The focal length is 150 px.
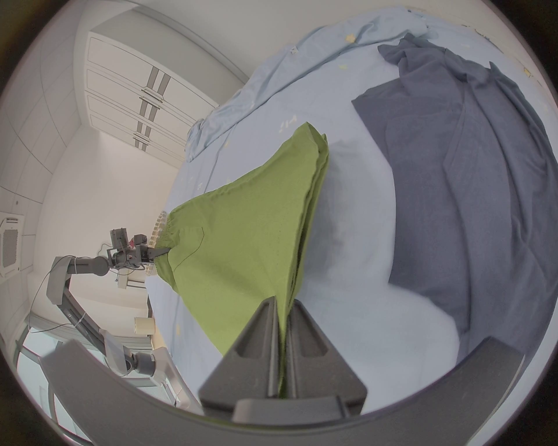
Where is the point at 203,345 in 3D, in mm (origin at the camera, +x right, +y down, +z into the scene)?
(-156, 255, 237)

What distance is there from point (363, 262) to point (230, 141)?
539mm

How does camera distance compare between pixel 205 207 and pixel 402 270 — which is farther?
pixel 205 207

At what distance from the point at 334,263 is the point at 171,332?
0.551 m

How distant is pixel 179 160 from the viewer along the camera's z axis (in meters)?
1.829

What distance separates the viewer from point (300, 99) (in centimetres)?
30.0

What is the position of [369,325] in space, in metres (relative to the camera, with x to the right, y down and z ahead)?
(0.082, 0.094, 0.108)

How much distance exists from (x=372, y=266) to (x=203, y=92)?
144.5 centimetres

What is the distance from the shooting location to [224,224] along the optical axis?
251mm

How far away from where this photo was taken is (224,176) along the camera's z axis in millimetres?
396

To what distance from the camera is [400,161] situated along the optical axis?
129mm

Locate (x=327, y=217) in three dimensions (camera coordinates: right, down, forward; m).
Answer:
(0.057, -0.006, 0.173)

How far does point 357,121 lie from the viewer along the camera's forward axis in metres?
0.183

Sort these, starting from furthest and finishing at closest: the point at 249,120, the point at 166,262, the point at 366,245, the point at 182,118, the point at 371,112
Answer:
the point at 182,118
the point at 249,120
the point at 166,262
the point at 371,112
the point at 366,245

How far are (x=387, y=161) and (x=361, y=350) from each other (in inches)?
7.90

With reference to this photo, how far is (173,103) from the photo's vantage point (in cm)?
92.3

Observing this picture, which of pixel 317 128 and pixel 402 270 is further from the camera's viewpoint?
pixel 317 128

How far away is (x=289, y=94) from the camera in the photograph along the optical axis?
342 mm

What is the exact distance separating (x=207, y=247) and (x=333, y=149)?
0.268m

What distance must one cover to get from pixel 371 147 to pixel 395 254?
13.3 centimetres

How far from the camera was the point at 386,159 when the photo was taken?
0.472 feet

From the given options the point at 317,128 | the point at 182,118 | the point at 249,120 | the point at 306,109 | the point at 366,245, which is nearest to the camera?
the point at 366,245

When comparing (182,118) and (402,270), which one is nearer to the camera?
(402,270)
